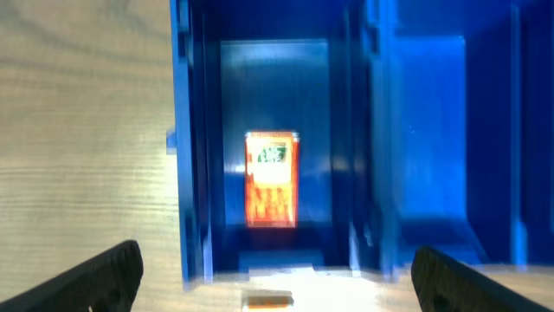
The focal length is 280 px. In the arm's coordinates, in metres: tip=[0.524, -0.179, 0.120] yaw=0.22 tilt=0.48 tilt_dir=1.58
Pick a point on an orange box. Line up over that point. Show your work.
Orange box: at (270, 178)
Going straight down, the gripper lands at: (266, 216)
Gap right in the image ≈ 0.002 m
Gap up in the image ≈ 0.023 m
Image right, in the arm's axes = (cos(yaw), sin(yaw)) = (cos(0.22), sin(0.22)) = (0.976, 0.218)
Image up, in the arm's axes = (-sin(yaw), cos(yaw)) = (-0.218, 0.976)
Move = gap right · image right + gap up · image up = 0.002 · (0.976, 0.218) + 0.023 · (-0.218, 0.976) = (-0.003, 0.023) m
New position = tip + move = (0.524, -0.179) + (-0.003, 0.023) = (0.521, -0.156) m
Length of the move = √((-0.003)² + 0.023²) = 0.023 m
Lined up before the move (within 0.02 m)? 0.023 ≥ 0.02, so no
